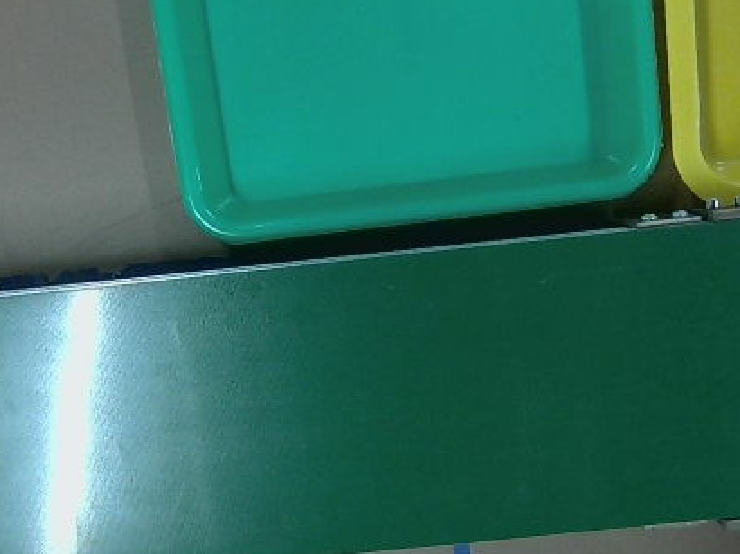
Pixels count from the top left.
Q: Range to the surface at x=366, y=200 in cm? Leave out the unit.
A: 45.4
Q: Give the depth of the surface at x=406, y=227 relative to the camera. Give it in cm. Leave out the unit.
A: 46.3
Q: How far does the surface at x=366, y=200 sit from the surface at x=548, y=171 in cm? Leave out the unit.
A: 10.0
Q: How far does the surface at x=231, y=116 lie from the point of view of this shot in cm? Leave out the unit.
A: 46.4
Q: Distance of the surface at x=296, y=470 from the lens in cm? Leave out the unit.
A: 41.8
